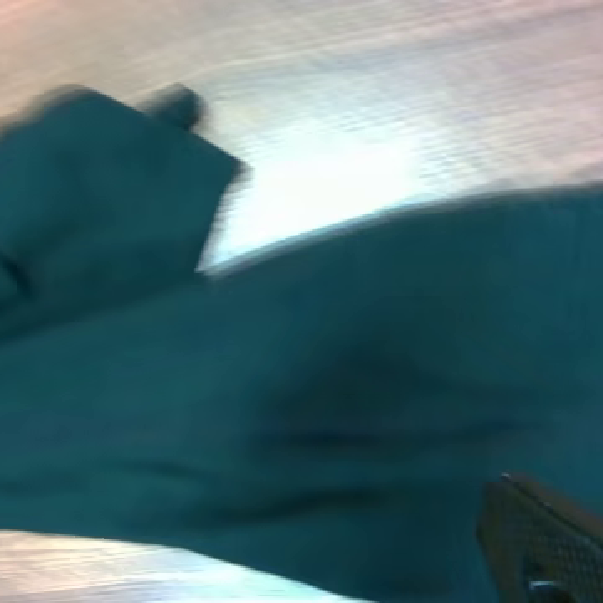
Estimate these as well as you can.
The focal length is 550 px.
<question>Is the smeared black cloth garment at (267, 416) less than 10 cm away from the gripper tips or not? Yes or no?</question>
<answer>no</answer>
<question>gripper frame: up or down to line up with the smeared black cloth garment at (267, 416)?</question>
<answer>down</answer>
